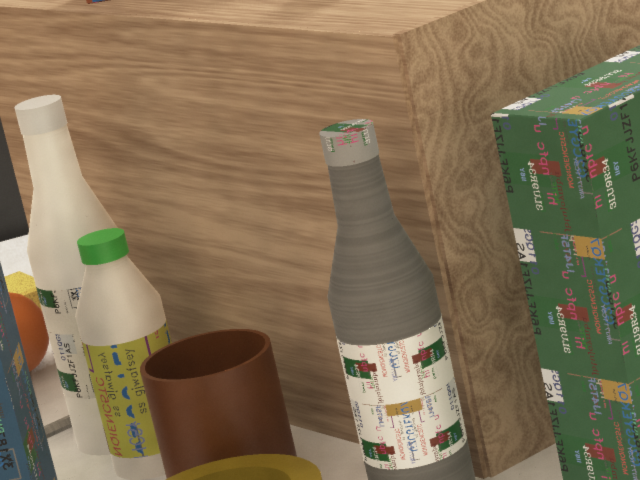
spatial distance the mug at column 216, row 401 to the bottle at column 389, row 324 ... 0.5 feet
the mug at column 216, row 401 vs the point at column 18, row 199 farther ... the point at column 18, row 199
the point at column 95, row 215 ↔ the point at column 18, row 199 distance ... 1.9 feet
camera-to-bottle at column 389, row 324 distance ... 4.6 feet
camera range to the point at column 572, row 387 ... 4.6 feet
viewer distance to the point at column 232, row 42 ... 5.0 feet
